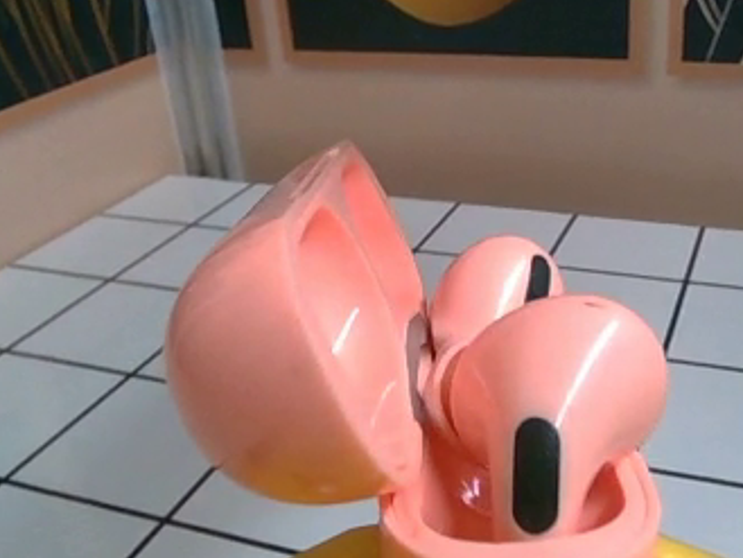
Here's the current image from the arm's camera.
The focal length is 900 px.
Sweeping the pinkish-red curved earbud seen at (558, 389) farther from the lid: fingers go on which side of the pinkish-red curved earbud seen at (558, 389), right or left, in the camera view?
left
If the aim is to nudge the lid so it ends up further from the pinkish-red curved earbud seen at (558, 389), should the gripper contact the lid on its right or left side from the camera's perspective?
right
